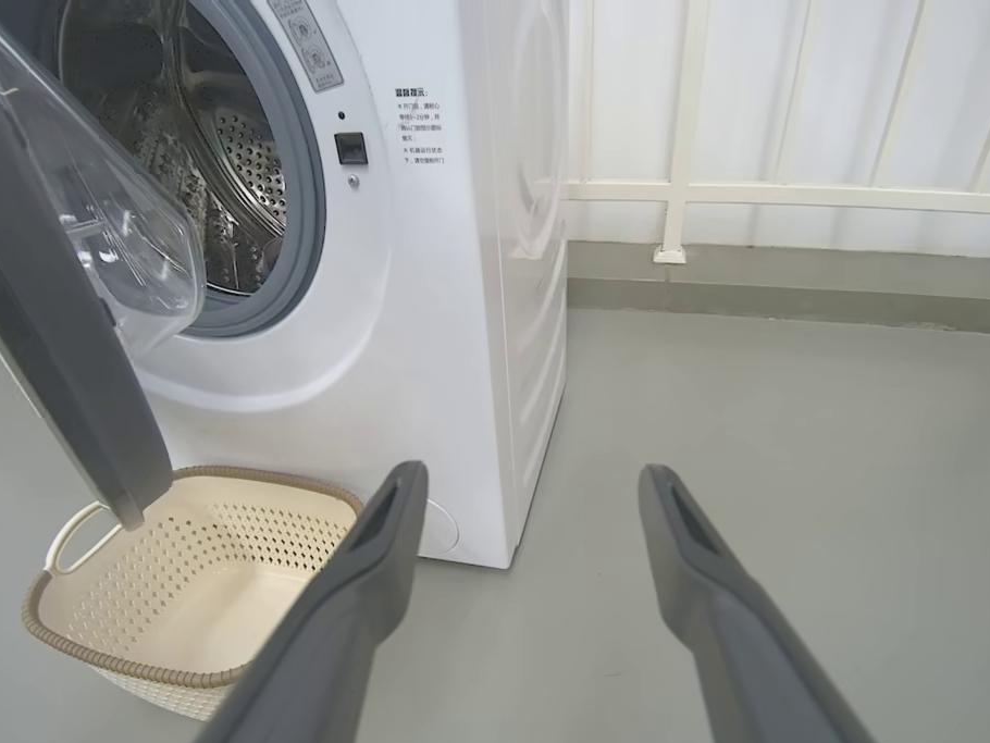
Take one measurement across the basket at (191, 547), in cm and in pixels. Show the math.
True span ≈ 21.8 cm
Edges: (100, 671), (249, 470)
Apparent span = √((249 − 100)² + (671 − 470)²) = 250 px
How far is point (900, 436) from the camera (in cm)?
76.8
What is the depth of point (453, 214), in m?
0.372
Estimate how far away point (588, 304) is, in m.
1.189
